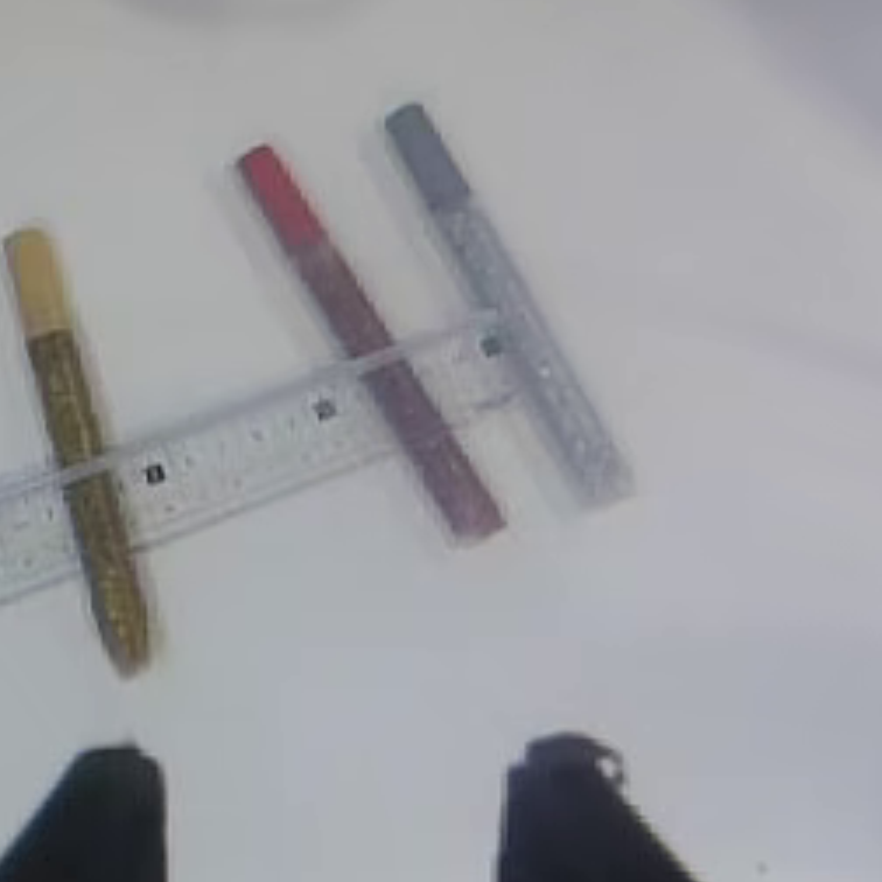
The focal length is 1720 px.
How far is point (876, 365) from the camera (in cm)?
49.0
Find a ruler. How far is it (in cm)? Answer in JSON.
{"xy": [243, 453], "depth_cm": 47.8}
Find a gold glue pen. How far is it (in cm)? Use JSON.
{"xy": [40, 292], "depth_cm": 48.6}
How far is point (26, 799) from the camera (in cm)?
45.8
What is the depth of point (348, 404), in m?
0.482
